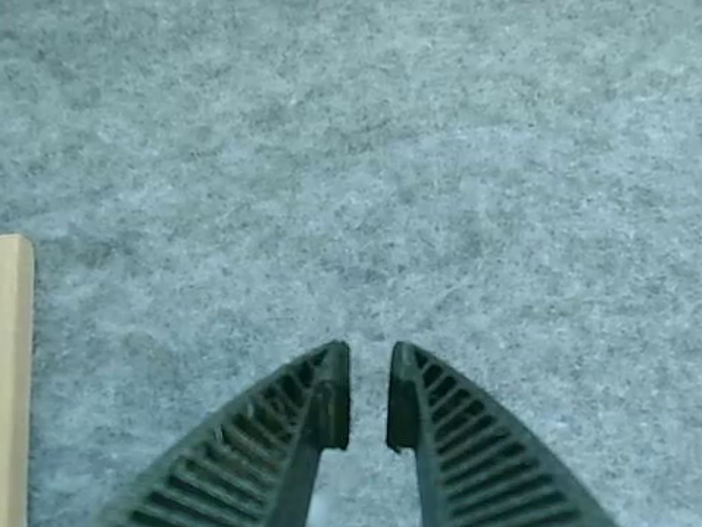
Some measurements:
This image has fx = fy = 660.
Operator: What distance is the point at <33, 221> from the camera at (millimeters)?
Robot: 189
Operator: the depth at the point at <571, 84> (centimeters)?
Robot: 20.2
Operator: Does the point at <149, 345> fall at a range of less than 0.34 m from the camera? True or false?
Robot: True.
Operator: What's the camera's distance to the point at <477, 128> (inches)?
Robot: 7.7
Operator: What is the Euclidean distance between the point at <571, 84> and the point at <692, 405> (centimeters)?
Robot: 10.1
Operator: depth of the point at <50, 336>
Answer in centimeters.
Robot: 17.5
